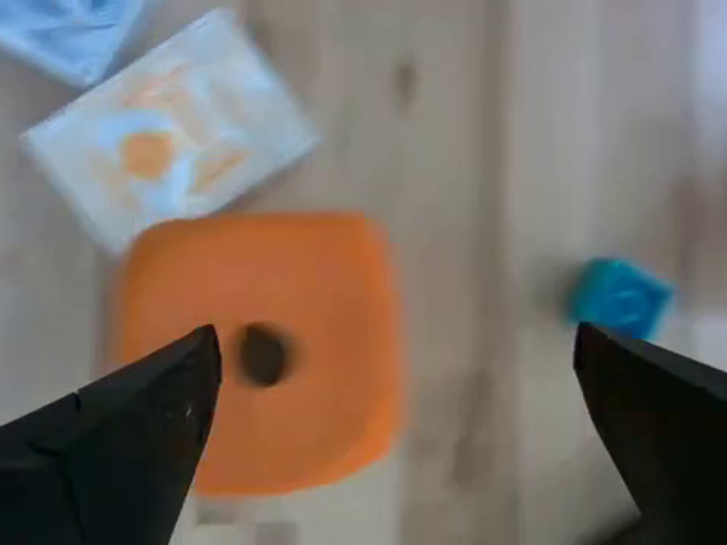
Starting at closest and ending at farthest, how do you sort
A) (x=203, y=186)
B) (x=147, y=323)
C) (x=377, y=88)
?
(x=147, y=323) → (x=203, y=186) → (x=377, y=88)

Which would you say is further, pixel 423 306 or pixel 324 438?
pixel 423 306

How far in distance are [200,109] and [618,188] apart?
193 millimetres

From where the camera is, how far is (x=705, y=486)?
73 millimetres

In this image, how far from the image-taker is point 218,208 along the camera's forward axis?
0.193 metres

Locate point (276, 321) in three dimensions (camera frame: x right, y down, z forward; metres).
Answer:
(-0.024, 0.013, 0.134)

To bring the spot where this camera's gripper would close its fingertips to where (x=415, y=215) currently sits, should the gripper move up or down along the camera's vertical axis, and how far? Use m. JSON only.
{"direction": "up", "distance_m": 0.043}

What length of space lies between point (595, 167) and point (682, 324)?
88 millimetres

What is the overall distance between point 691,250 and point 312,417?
0.690ft

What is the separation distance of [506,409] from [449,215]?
93mm

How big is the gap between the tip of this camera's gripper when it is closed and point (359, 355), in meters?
0.030

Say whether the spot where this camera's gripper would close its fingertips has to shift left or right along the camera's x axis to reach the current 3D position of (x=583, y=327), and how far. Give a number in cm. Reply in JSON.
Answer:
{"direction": "right", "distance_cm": 3.7}

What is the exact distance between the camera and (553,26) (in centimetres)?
23.1

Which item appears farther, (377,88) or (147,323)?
(377,88)

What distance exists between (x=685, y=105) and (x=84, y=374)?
0.997 ft

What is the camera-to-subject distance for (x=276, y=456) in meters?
0.135

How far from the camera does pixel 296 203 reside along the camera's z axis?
21.5cm

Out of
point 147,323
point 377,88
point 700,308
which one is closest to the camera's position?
point 147,323

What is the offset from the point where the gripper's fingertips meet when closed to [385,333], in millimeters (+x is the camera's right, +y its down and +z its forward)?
(-4, 0, 30)

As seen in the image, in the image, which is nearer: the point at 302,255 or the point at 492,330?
the point at 302,255

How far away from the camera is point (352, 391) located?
13.7 centimetres

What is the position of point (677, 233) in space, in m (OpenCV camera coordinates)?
(0.154, -0.019, 0.240)

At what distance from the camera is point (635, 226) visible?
0.776 ft

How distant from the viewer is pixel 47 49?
7.24 inches

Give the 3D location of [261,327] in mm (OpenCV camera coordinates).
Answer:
(-28, 15, 134)

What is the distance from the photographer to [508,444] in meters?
0.228

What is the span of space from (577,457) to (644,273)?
94mm
